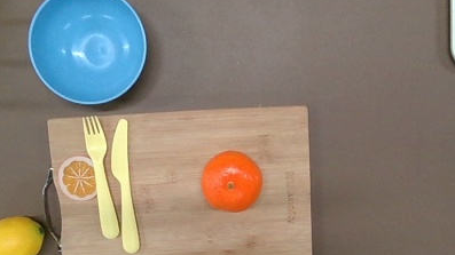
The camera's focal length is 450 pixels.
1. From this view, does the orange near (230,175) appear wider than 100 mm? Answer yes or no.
no
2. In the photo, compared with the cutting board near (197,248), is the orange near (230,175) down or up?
up
